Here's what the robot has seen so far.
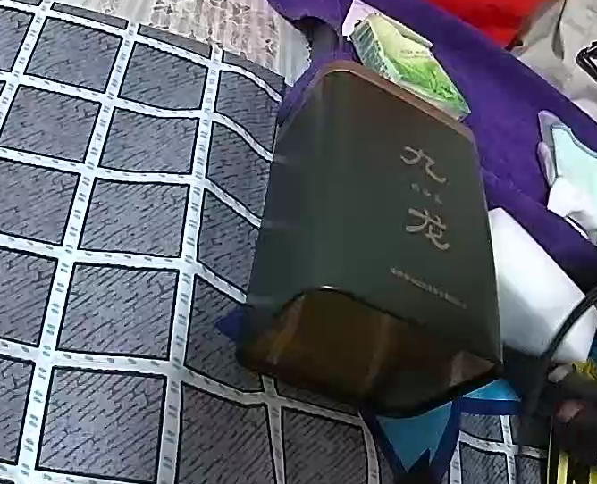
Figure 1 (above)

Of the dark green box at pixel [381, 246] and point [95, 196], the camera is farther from point [95, 196].
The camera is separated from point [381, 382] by 19 centimetres.
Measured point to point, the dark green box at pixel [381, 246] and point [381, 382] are 5 centimetres apart.
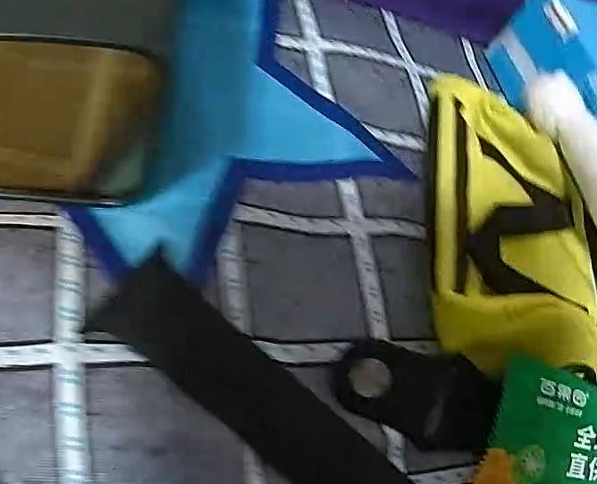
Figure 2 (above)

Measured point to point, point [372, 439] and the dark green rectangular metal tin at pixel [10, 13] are 13 centimetres apart.
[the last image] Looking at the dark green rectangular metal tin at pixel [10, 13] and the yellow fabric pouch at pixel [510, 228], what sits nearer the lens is the dark green rectangular metal tin.
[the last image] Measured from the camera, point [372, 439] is 14 centimetres away.
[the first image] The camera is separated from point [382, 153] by 19 centimetres.
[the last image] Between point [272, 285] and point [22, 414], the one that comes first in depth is point [22, 414].
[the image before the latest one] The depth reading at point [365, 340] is 17 centimetres.
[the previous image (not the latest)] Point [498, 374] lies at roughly 17 centimetres from the camera.
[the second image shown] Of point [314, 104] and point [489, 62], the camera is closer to point [314, 104].
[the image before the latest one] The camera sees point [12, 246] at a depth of 17 centimetres.
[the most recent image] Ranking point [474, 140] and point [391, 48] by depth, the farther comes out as point [391, 48].
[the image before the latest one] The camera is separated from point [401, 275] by 16 centimetres.
